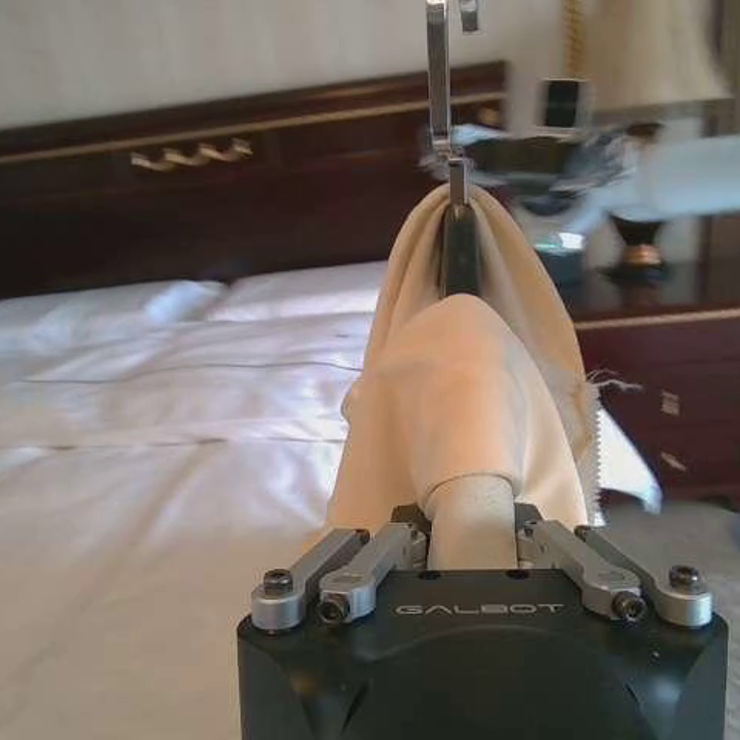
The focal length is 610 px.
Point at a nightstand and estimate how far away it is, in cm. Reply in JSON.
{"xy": [705, 338], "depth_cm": 145.2}
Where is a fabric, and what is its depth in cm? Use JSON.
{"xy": [57, 322], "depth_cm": 171.9}
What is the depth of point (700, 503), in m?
1.65
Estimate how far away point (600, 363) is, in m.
1.50
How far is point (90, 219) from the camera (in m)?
1.96
